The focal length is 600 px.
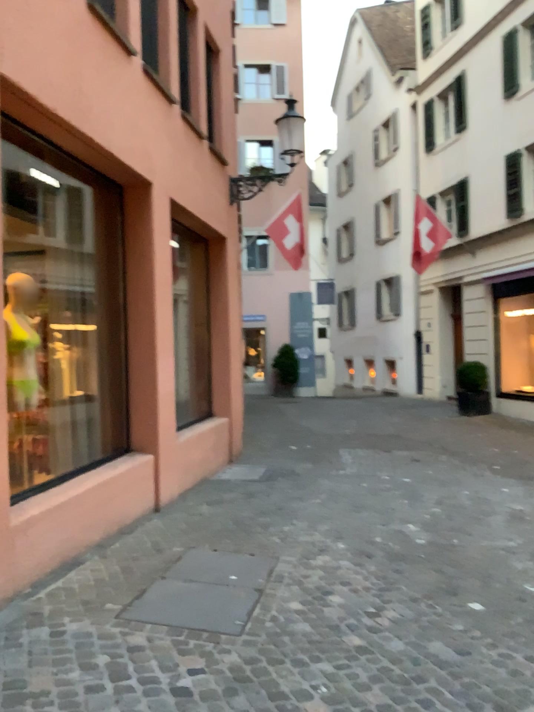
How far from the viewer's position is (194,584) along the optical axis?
12.3 ft

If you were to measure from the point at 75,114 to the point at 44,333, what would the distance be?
5.36 feet

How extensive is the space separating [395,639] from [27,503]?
2.21 m

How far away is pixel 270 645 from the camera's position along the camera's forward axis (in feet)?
9.84

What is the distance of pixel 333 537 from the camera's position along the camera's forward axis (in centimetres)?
475

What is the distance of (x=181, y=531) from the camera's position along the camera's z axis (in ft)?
15.3

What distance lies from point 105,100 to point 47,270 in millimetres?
1479

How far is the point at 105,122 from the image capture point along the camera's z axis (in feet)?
15.8

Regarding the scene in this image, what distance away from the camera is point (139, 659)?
2777mm

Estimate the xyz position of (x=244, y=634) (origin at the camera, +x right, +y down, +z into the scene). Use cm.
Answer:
(-11, 149, 311)

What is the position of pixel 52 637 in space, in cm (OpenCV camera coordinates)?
(-106, 143, 296)

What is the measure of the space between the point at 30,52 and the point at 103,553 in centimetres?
331

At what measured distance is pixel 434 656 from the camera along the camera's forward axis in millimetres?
3012

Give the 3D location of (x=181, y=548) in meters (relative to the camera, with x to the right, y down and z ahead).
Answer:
(-0.62, 1.45, 4.34)

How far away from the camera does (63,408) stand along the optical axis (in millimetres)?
4793

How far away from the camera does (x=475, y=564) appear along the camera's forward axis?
171 inches
